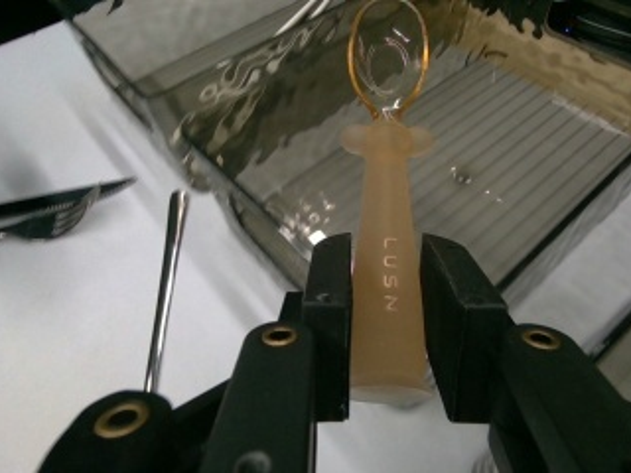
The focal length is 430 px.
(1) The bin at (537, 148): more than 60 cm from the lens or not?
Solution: No
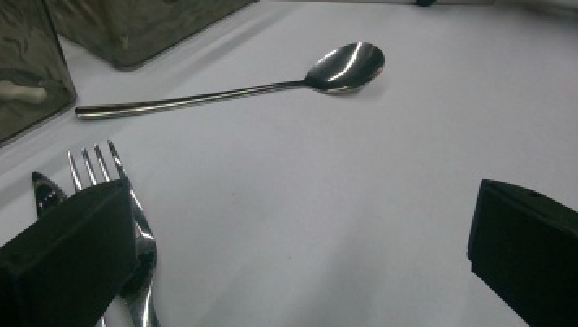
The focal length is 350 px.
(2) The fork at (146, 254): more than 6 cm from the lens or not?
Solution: Yes
